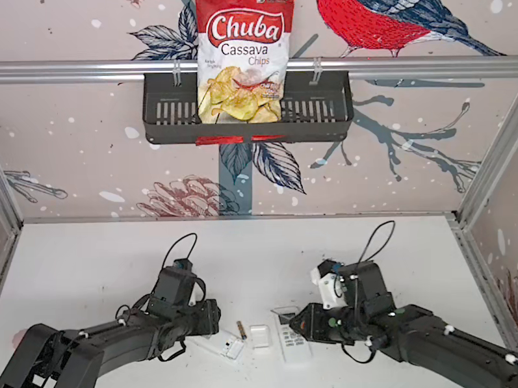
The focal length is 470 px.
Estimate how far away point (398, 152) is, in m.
1.140
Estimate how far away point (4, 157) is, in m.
1.122
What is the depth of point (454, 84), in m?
1.007
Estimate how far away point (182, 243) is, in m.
0.781
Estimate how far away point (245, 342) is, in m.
0.998
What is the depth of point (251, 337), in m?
1.011
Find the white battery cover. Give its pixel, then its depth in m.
(259, 336), 1.013 m
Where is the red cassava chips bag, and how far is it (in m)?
(244, 34), 0.844 m
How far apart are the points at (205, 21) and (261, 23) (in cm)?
10.1
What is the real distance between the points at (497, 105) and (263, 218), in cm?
58.9
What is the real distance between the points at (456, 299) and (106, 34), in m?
0.982
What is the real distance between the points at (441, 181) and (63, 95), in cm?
93.4
